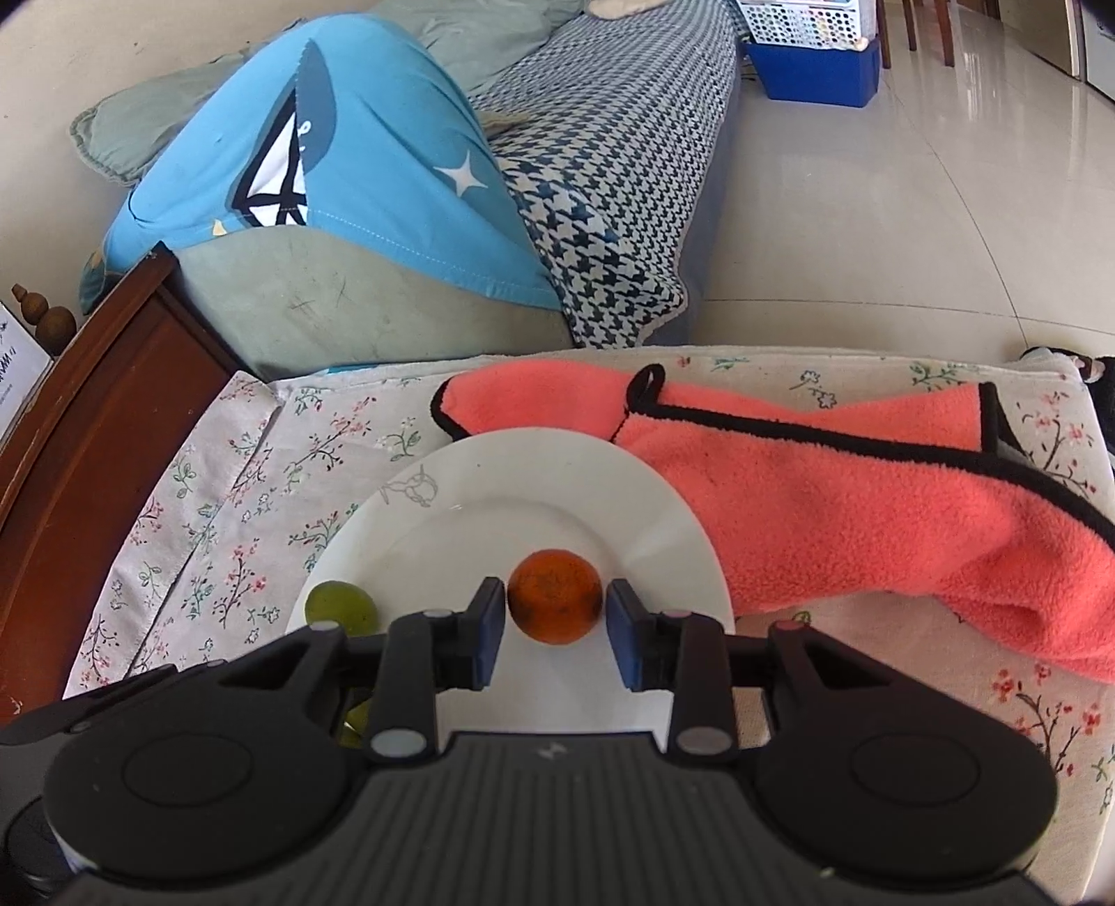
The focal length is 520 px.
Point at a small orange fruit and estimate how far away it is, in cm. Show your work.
Position in the image: (555, 596)
Endpoints: (555, 549), (555, 644)
Size in pixels = 644 - 549 = 95 px
True size ≈ 3.1 cm
Depth = focal length * true size / size in pixels = 520 * 3.1 / 95 = 17.0 cm
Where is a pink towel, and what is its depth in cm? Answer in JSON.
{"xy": [911, 495], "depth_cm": 11.7}
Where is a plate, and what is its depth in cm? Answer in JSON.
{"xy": [486, 501], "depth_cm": 22.2}
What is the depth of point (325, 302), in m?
0.330
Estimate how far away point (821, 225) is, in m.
0.764
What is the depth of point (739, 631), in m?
0.162
